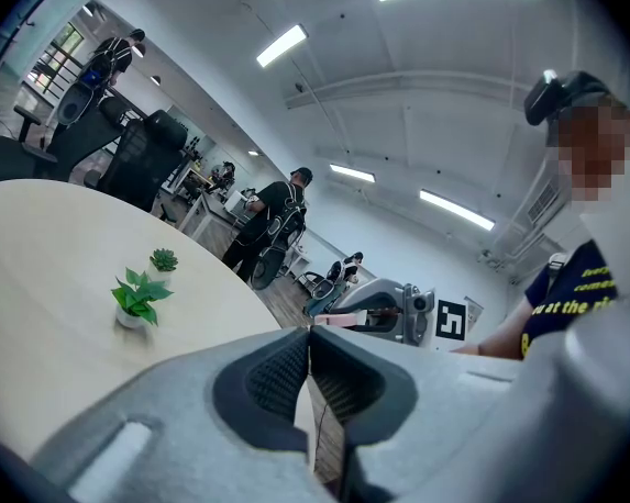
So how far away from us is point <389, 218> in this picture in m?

Roughly 4.09 m

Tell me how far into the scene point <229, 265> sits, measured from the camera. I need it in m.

Roughly 1.47 m

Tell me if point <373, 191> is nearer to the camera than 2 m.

Nope

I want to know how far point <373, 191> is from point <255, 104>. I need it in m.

Roughly 3.55 m

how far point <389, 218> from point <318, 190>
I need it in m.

Roughly 2.42 m

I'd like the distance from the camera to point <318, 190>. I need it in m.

Roughly 5.18 m

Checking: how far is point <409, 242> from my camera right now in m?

Roughly 3.68 m

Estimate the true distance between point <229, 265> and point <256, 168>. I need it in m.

Roughly 3.98 m

